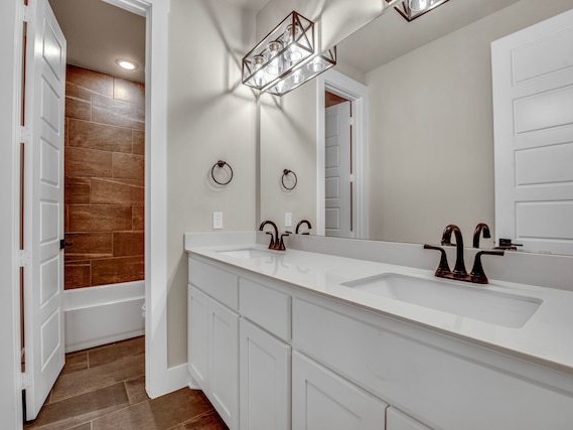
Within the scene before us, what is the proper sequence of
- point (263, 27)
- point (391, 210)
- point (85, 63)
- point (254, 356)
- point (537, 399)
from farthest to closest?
point (85, 63) > point (263, 27) > point (391, 210) > point (254, 356) > point (537, 399)

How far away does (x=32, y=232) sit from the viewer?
1.44m

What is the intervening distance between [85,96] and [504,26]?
3074mm

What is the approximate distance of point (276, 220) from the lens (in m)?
1.98

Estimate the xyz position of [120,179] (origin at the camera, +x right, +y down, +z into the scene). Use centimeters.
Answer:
(-164, -35, 273)

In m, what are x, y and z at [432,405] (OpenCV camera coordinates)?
(0.30, 0.39, 0.59)

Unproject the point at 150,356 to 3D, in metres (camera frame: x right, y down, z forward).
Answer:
(-0.82, 0.85, 1.68)

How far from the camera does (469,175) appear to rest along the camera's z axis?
107 cm

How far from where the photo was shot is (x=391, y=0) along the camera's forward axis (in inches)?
52.3

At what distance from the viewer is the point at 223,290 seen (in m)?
1.35

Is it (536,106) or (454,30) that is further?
(454,30)

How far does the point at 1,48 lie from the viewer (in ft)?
4.25

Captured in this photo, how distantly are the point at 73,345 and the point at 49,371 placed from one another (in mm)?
645

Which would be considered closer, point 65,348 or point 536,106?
point 536,106

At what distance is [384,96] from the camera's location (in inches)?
51.9

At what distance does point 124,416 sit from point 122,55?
2.73 metres

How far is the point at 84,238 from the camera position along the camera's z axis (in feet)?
8.33

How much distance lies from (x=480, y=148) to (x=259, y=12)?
75.5 inches

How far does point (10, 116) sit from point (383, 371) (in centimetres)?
189

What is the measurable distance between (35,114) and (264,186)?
1358mm

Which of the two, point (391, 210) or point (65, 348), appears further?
point (65, 348)

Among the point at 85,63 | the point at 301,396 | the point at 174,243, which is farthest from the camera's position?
the point at 85,63

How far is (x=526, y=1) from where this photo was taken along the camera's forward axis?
936 millimetres
